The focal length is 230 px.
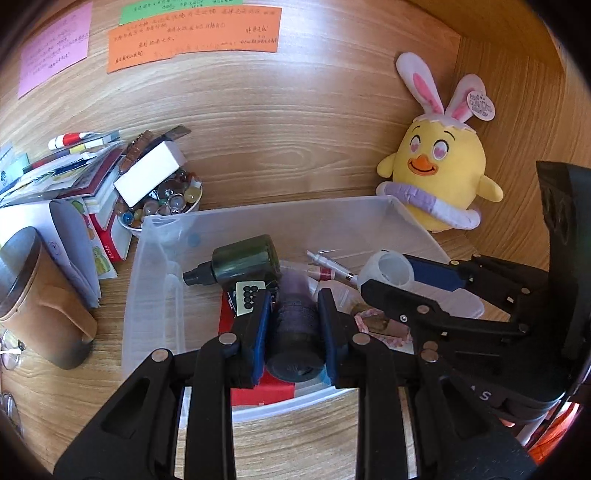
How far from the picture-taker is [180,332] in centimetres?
17.3

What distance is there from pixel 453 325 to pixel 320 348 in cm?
6.7

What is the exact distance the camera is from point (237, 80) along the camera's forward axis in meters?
0.216

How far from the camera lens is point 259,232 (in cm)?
21.7

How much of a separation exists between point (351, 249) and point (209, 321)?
0.590ft

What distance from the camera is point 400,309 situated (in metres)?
0.115

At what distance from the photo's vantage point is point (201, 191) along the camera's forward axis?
238mm

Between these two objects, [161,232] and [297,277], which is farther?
[161,232]

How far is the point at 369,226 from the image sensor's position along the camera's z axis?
261 mm

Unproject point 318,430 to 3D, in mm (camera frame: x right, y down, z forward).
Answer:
(18, 148, 128)

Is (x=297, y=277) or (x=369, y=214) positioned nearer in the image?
(x=297, y=277)

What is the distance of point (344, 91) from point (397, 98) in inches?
3.88

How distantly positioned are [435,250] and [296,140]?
0.228 meters

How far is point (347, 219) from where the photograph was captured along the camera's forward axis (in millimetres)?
240

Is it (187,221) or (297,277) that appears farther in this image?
(187,221)

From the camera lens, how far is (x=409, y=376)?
63 millimetres

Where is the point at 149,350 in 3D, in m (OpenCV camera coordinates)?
(-0.096, 0.073, 0.112)

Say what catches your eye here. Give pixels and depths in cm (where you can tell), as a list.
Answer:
- yellow chick plush (439, 177): 24.5 cm
- wooden desk (296, 155): 31.3 cm
- clear plastic bin (155, 280)
- dark purple cylinder (296, 333): 8.9 cm
